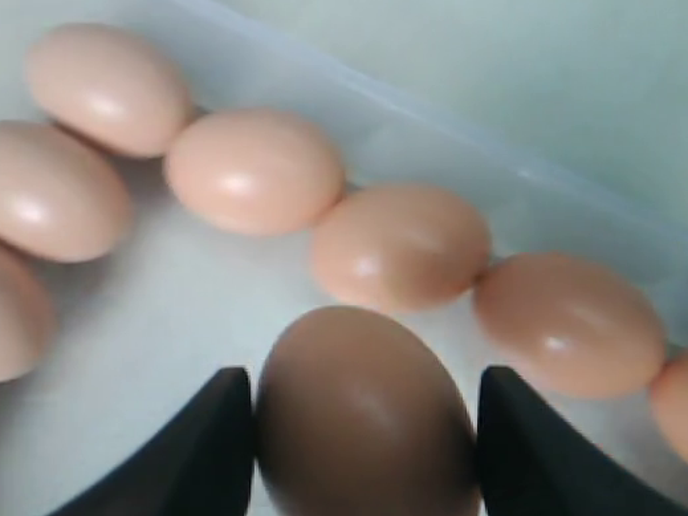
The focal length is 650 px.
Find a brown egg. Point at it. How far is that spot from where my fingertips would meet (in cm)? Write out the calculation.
Where the fingertips would meet: at (365, 417), depth ≈ 12.0 cm
Brown egg: at (581, 333), depth ≈ 19.1 cm
Ahead = object depth - fingertip depth = 19.1 - 12.0 = 7.1 cm
Right of the fingertips ≈ 6.4 cm
Down from the fingertips ≈ -0.6 cm
Distance = √(ahead² + right² + down²) = √(7.1² + 6.4² + (-0.6)²) = 9.6 cm
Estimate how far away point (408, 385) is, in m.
0.12
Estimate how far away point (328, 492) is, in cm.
11.1
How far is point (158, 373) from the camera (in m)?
0.22
